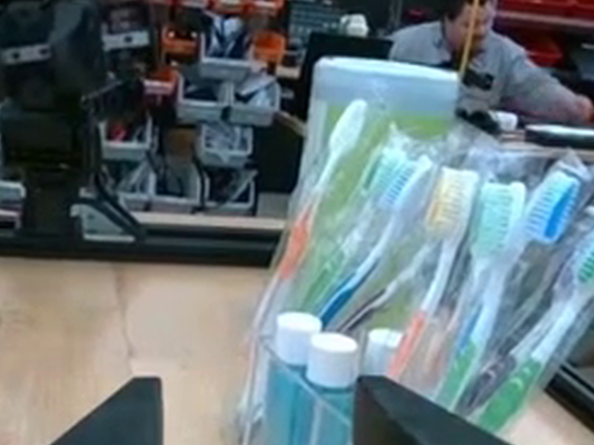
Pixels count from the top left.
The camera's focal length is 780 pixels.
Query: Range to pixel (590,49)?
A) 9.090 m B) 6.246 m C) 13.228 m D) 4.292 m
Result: D)
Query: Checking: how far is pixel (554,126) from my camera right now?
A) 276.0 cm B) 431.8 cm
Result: A)
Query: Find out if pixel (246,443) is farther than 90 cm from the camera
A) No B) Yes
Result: A)
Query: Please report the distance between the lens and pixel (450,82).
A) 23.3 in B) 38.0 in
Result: A)
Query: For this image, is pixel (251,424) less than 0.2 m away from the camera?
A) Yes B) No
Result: B)
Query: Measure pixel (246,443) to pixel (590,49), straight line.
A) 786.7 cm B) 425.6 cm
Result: B)
